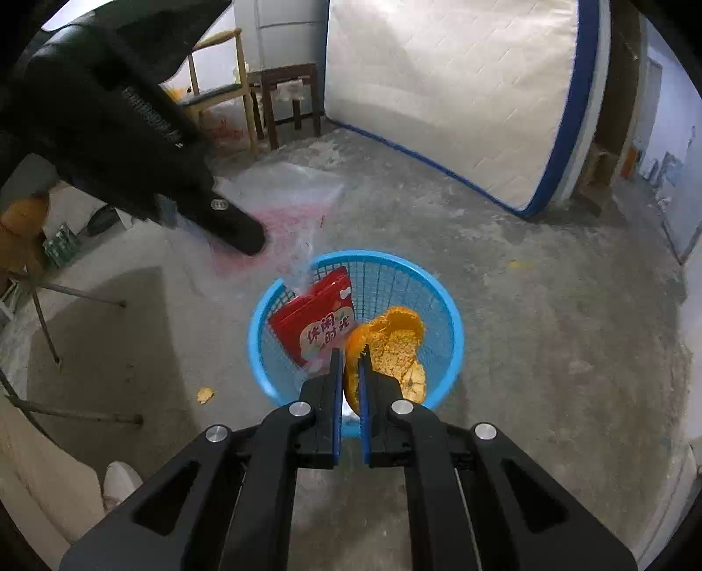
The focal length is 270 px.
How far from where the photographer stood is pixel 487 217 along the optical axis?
2.622ft

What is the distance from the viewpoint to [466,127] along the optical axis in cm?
80.6

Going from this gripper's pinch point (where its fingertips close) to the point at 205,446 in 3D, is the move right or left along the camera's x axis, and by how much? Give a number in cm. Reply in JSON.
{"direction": "left", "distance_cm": 4.0}

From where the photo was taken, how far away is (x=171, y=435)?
39.7cm

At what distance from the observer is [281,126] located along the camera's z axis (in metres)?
1.487

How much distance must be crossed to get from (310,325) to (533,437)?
46.9cm

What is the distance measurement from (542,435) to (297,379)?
1.569 feet

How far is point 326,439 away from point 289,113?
1753 millimetres

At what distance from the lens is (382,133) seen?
118.6cm

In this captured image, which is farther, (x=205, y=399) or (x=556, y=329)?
(x=556, y=329)

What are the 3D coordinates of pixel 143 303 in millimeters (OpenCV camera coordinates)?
(-595, 38, 627)

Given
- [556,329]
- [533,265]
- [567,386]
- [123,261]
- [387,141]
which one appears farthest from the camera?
[387,141]

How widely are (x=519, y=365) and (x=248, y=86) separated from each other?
1.440 meters

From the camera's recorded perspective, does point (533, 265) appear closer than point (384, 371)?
No

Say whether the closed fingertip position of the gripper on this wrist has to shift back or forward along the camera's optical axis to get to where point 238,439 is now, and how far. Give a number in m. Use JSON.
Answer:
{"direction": "back", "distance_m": 0.062}

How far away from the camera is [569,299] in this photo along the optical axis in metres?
0.569

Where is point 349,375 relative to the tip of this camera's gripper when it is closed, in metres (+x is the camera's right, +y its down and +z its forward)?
(0.000, 0.001, -0.014)

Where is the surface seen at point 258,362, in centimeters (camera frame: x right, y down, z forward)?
(-10.3, 8.4, 29.5)

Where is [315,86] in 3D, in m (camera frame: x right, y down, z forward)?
(-0.164, -1.058, 1.110)

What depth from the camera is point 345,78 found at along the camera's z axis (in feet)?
3.867

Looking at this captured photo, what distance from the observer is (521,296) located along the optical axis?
1.918ft

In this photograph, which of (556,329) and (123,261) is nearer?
(556,329)

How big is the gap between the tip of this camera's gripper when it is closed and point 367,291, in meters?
0.280

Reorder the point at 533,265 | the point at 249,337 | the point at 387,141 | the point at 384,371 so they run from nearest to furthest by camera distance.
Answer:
the point at 384,371 → the point at 249,337 → the point at 533,265 → the point at 387,141

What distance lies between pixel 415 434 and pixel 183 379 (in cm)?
57.7

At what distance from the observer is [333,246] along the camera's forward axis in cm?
72.4

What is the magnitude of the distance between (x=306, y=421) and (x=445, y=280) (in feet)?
2.006
